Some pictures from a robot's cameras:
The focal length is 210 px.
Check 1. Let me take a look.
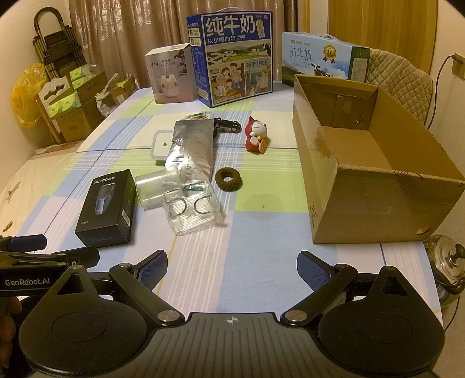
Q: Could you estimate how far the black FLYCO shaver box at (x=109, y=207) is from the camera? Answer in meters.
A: 0.289 meters
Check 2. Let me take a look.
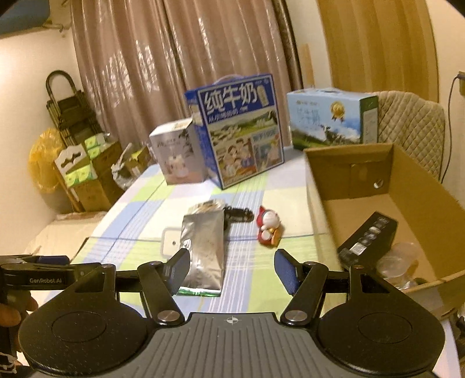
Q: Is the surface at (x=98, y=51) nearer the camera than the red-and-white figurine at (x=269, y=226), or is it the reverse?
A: the red-and-white figurine at (x=269, y=226)
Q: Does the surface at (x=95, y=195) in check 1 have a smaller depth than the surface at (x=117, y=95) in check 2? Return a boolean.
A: true
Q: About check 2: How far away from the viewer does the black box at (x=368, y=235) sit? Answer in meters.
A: 0.250 meters
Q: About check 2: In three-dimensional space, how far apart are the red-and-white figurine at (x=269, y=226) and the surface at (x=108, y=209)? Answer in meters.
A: 1.239 meters
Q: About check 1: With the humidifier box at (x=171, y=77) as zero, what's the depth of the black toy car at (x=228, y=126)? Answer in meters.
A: -0.095 meters
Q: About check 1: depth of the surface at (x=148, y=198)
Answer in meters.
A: 0.333 meters
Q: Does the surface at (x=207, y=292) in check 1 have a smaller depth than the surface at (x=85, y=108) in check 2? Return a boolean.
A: true
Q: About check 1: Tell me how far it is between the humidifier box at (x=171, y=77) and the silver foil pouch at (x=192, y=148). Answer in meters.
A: 0.355 meters
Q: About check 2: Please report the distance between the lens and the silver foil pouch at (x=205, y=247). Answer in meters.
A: 0.377 meters
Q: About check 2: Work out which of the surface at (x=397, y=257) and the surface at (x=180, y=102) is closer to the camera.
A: the surface at (x=397, y=257)
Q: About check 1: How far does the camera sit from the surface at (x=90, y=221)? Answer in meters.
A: 0.270 meters
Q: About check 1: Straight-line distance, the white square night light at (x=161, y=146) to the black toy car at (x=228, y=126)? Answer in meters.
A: 0.158 meters
